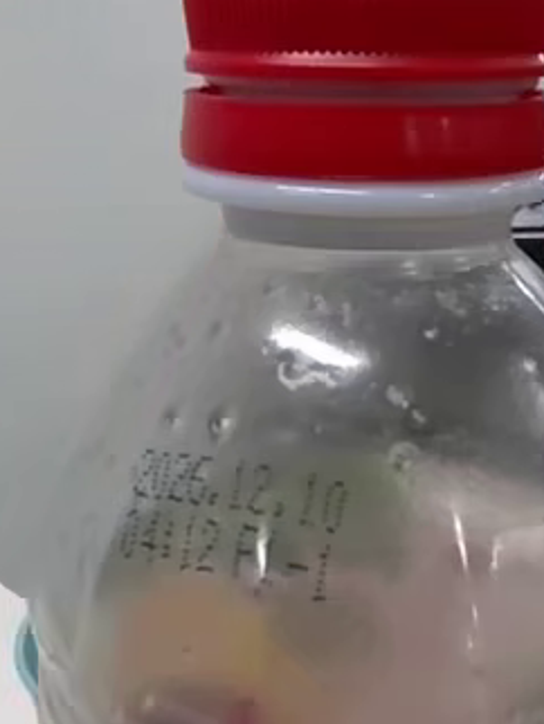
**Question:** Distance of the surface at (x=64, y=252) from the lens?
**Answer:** It's about 1.71 m away.

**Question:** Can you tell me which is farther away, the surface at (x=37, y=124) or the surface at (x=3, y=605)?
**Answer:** The surface at (x=37, y=124) is deeper.

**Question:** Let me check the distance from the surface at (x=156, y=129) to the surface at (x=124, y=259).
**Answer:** About 0.26 m.

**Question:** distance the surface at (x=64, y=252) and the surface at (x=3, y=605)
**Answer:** My estimate is 0.94 m.

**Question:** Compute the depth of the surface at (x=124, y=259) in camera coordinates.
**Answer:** Maybe 1.82 m.

